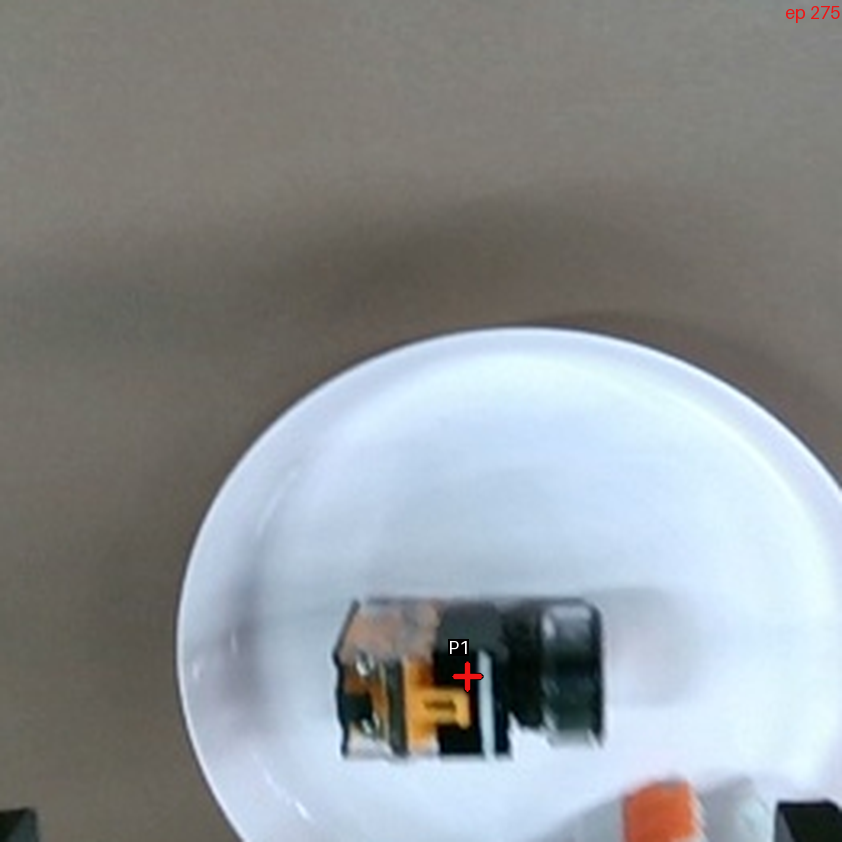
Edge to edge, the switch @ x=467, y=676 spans 39 mm.
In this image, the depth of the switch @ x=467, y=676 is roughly 300 mm.
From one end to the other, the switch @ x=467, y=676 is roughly 64 mm.
